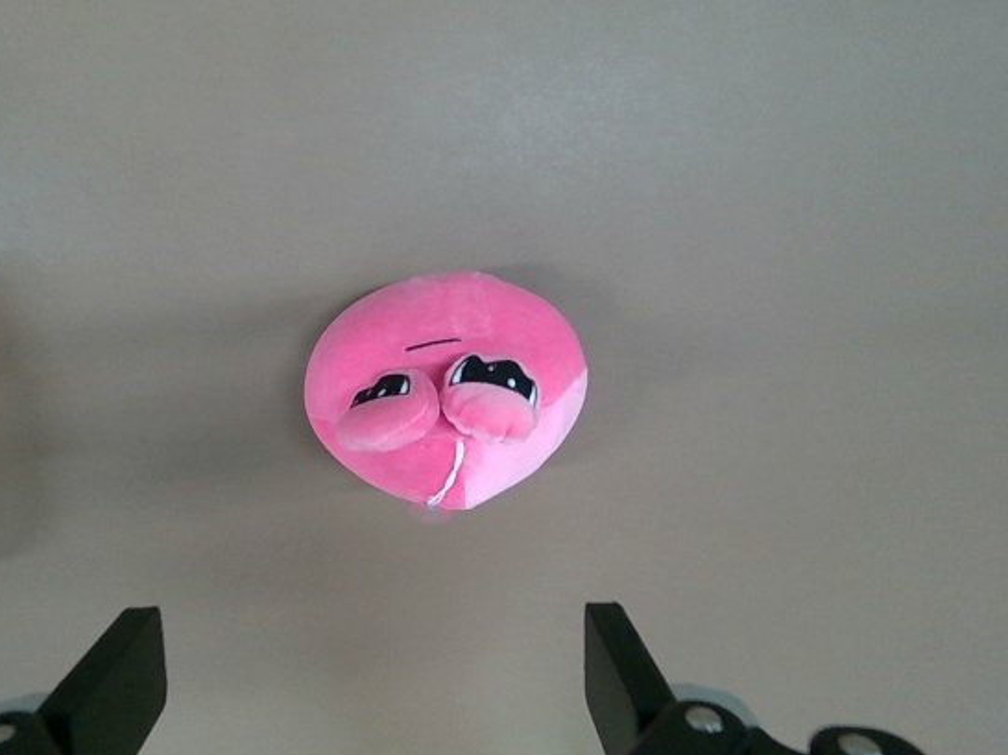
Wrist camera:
> Tell me the width of the toy at pixel column 447, row 381 in the real world. Report lengths in centimetres. Round it. Spell it out.
Seventeen centimetres
> I'd like the distance from the camera to the toy at pixel column 447, row 381. Report lengths in centimetres. Round it. Spell it out.
Thirty-nine centimetres
